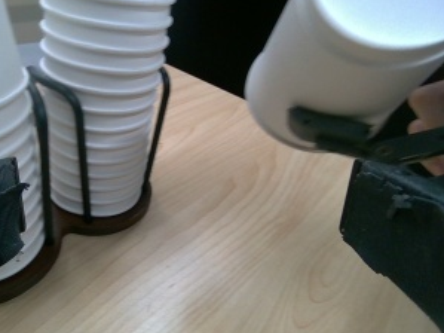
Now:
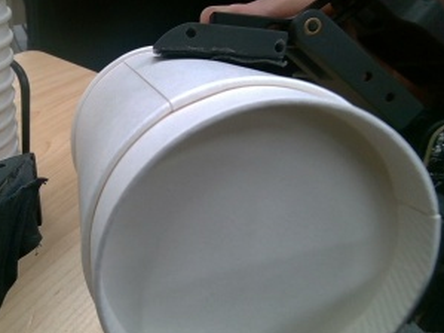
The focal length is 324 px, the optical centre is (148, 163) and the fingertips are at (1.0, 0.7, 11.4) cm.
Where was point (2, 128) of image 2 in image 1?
[142, 124]
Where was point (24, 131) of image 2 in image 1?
[157, 129]
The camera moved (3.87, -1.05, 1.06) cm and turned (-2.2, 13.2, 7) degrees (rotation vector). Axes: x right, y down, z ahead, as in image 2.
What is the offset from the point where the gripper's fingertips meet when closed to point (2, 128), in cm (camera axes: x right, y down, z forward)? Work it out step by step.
Match in image 1: (142, 124)
Lens distortion: small
Corrected for the turn = (142, 124) rotated by (2.2, -13.2, -7) degrees = (60, 116)
Parallax in x = 60 - 2 = 58 px
Pixels from centre = 60 - 148 = -88 px
Depth = (focal length * move right - pixels from centre * move ahead) / parallax = (324 * 3.87 - (-88) * 1.06) / 58 = (1253.88 - (-93.28)) / 58 = 1347.16 / 58 = 23.2 cm
Right of the camera = (x - centre x) * depth / focal length = (2 - 148) * 23.2 / 324 = -10.5 cm
Down from the camera = (y - centre y) * depth / focal length = (128 - 163) * 23.2 / 324 = -2.5 cm
Offset = (right, down, depth) - fingertips = (-10.5, -2.5, 23.2) - (1.0, 0.7, 11.4) = (-11.5, -3.2, 11.8) cm
Between the fingers? no
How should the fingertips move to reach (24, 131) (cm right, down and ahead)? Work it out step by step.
Match in image 1: (157, 129)
Lens distortion: small
Corrected for the turn = (157, 129) rotated by (2.2, -13.2, -7) degrees = (76, 119)
Parallax in x = 76 - 24 = 52 px
Pixels from centre = 76 - 148 = -72 px
Depth = (focal length * move right - pixels from centre * move ahead) / parallax = (324 * 3.87 - (-72) * 1.06) / 52 = (1253.88 - (-76.32)) / 52 = 1330.2 / 52 = 25.6 cm
Right of the camera = (x - centre x) * depth / focal length = (24 - 148) * 25.6 / 324 = -9.8 cm
Down from the camera = (y - centre y) * depth / focal length = (131 - 163) * 25.6 / 324 = -2.5 cm
Offset = (right, down, depth) - fingertips = (-9.8, -2.5, 25.6) - (1.0, 0.7, 11.4) = (-10.8, -3.2, 14.2) cm
Between the fingers? no
